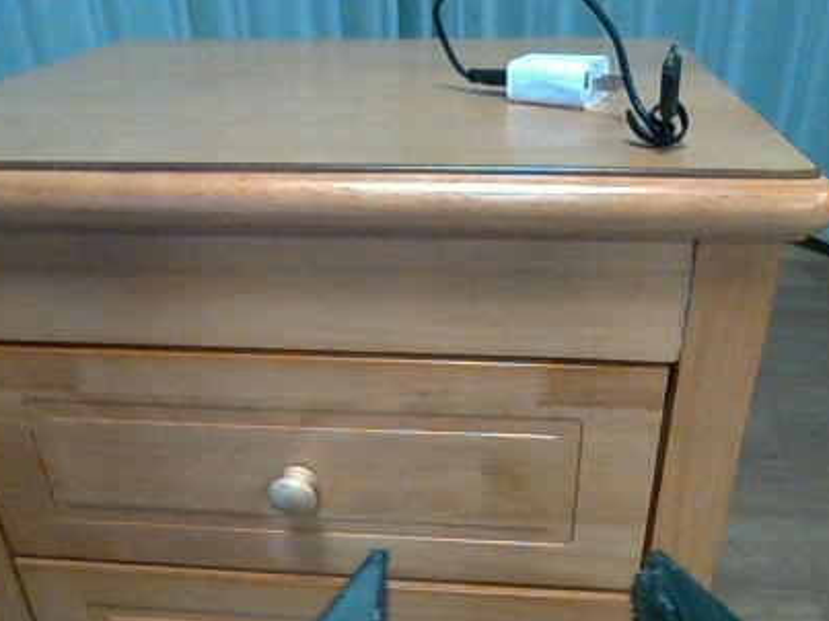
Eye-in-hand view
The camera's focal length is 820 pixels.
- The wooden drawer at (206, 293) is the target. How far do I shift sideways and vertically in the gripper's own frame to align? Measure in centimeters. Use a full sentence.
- To line the gripper up with the wooden drawer at (206, 293) in its own frame, it should move 11.5 cm left and 8.5 cm down.
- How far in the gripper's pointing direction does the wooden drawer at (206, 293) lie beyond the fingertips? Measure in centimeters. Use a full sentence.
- Counting only the direction the gripper points, the wooden drawer at (206, 293) is ahead of the jaw tips by 27.9 cm.
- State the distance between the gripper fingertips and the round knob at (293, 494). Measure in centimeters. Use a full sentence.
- The distance separating the round knob at (293, 494) from the fingertips is 32.8 cm.
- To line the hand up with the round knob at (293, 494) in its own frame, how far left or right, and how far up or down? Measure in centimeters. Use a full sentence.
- In the tool frame, pointing the fingers straight at the round knob at (293, 494) calls for a shift of 8.0 cm left and 18.7 cm down.
